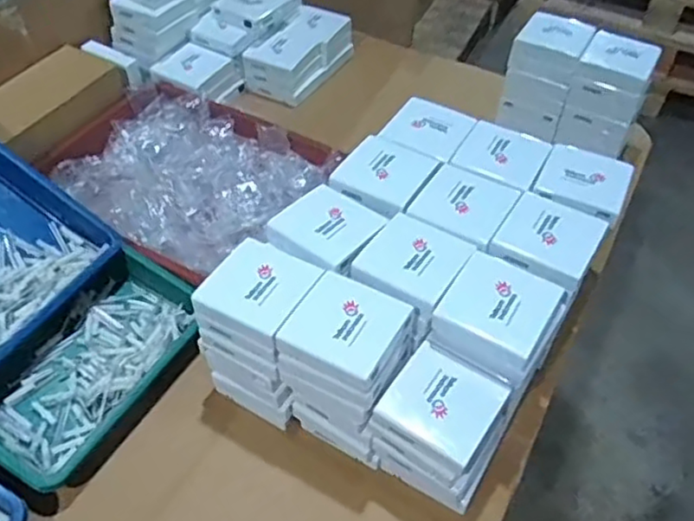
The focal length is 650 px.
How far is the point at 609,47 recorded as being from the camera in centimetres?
81.8

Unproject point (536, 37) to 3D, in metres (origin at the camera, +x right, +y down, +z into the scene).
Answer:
(0.243, -0.285, 0.826)

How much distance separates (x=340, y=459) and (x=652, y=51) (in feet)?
1.979

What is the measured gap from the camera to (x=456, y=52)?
2403 mm

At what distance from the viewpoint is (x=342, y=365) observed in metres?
0.504

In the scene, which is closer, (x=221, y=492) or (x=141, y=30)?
(x=221, y=492)

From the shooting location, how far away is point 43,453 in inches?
23.18

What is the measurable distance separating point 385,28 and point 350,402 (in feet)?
2.428

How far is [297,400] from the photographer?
59.2cm

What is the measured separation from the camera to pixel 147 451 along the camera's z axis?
602 millimetres

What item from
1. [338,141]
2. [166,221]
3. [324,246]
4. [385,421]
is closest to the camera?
[385,421]

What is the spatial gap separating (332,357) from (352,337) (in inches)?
0.94

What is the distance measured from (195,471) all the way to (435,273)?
28.9cm

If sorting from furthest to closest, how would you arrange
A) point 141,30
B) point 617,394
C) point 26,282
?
point 617,394 > point 141,30 > point 26,282

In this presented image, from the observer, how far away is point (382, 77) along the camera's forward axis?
105.6 centimetres

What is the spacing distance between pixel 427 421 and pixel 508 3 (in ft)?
6.591

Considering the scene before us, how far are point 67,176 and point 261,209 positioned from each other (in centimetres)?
25.3

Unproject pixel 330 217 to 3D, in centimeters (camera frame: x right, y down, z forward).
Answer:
(-1.6, -4.1, 61.5)

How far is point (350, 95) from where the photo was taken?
106.2 cm

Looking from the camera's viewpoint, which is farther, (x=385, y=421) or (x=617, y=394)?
(x=617, y=394)

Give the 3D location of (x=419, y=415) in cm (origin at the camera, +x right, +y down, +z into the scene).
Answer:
(5.9, 12.7, 52.7)

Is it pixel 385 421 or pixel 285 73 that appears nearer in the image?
pixel 385 421

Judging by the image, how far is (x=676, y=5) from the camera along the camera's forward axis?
6.298 feet
